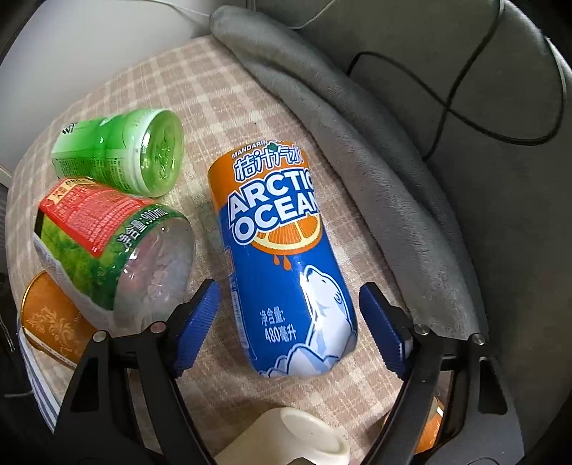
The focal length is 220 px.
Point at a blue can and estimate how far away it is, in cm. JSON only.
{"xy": [296, 325], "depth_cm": 8.6}
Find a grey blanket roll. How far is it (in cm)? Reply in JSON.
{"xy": [406, 210], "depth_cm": 13.3}
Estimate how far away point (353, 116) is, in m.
0.153
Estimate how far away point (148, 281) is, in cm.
8.4
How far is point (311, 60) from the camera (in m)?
0.156
